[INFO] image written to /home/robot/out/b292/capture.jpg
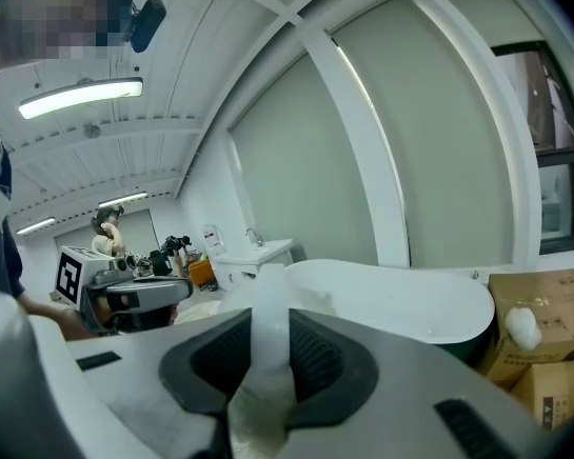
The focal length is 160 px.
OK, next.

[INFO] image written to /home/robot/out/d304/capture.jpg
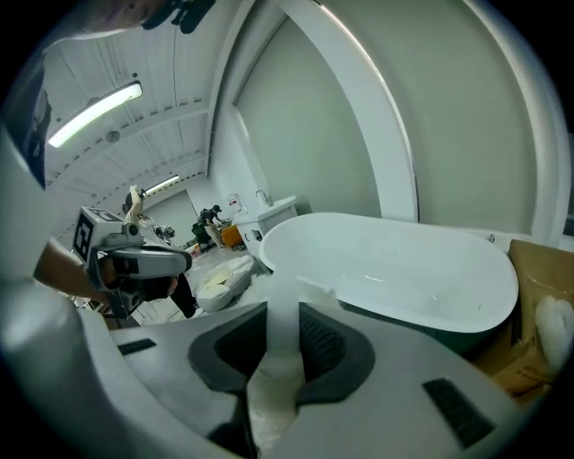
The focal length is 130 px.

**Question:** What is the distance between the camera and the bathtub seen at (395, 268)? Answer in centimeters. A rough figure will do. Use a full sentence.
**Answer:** The estimated depth of the bathtub seen at (395, 268) from the camera is 72 centimeters.

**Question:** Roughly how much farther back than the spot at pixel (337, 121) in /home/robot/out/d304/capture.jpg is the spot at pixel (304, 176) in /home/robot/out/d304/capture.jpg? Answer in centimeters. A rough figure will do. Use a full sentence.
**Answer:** The camera's distance to the spot at pixel (304, 176) in /home/robot/out/d304/capture.jpg is greater than its distance to the spot at pixel (337, 121) in /home/robot/out/d304/capture.jpg by 50 centimeters.

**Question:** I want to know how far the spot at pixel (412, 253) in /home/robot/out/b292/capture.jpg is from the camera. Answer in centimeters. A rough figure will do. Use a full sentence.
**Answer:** From the lens, the spot at pixel (412, 253) in /home/robot/out/b292/capture.jpg is about 100 centimeters away.

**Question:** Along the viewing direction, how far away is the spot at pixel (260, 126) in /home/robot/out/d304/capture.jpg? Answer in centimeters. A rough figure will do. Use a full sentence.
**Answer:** From where the picture was taken, the spot at pixel (260, 126) in /home/robot/out/d304/capture.jpg is about 136 centimeters away.

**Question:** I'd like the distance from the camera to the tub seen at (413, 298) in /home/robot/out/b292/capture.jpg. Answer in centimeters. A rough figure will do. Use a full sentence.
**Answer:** The tub seen at (413, 298) in /home/robot/out/b292/capture.jpg sits 85 centimeters from the camera.

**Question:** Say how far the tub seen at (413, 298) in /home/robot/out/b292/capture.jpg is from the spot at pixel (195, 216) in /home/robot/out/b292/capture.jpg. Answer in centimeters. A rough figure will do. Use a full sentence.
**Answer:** The distance separating the tub seen at (413, 298) in /home/robot/out/b292/capture.jpg and the spot at pixel (195, 216) in /home/robot/out/b292/capture.jpg is roughly 401 centimeters.

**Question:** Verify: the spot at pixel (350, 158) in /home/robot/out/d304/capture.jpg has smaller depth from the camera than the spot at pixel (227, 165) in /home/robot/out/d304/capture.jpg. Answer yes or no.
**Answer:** Yes.

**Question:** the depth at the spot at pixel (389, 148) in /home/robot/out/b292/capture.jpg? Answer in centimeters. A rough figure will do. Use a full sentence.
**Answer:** The spot at pixel (389, 148) in /home/robot/out/b292/capture.jpg sits 92 centimeters from the camera.

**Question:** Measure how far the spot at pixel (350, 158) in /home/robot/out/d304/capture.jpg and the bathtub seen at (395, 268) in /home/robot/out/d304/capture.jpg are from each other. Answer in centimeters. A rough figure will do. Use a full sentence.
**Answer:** Between the spot at pixel (350, 158) in /home/robot/out/d304/capture.jpg and the bathtub seen at (395, 268) in /home/robot/out/d304/capture.jpg, the distance is 81 centimeters.

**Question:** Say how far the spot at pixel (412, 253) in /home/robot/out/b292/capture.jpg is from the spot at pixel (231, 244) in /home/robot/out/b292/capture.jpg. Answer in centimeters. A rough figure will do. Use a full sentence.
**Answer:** The direct distance between the spot at pixel (412, 253) in /home/robot/out/b292/capture.jpg and the spot at pixel (231, 244) in /home/robot/out/b292/capture.jpg works out to 234 centimeters.

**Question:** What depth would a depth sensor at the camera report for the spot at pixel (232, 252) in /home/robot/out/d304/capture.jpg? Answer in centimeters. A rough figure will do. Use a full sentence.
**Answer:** The spot at pixel (232, 252) in /home/robot/out/d304/capture.jpg appears at a camera distance of 308 centimeters.

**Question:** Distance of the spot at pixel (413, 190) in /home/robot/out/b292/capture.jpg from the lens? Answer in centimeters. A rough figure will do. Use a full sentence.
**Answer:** The camera depth at the spot at pixel (413, 190) in /home/robot/out/b292/capture.jpg is 90 centimeters.

